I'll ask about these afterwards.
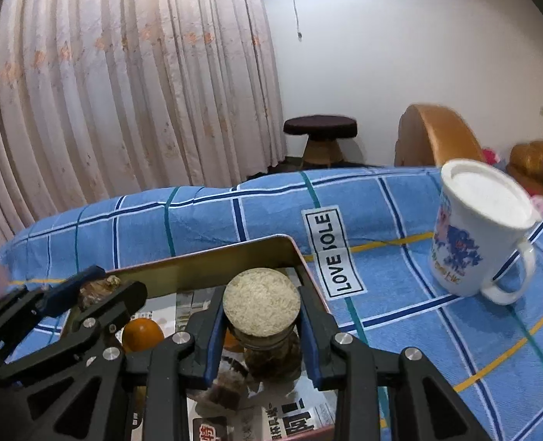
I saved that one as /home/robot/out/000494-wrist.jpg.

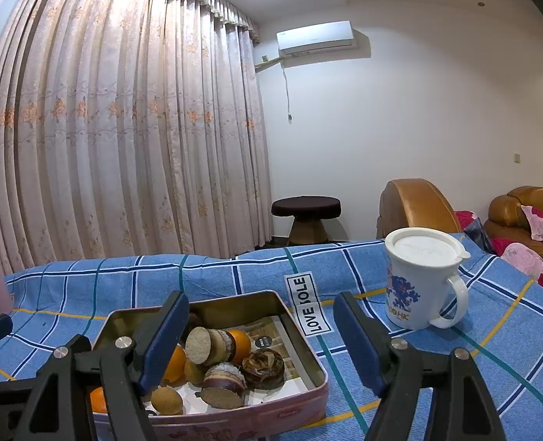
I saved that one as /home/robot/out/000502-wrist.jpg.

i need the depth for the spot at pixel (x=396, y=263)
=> 21.7cm
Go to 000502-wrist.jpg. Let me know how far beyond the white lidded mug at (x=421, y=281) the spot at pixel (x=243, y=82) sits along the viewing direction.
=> 186.7cm
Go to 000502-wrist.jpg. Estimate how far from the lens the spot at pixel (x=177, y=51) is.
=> 127.2cm
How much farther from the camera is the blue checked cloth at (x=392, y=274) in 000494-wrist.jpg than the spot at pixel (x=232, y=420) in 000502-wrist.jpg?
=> 8.7cm
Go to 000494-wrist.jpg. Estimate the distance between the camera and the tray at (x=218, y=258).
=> 19.3cm
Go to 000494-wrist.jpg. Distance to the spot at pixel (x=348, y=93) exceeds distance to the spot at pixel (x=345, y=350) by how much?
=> 187.0cm
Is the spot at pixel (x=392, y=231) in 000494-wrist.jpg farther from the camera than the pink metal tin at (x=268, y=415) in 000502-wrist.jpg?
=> Yep
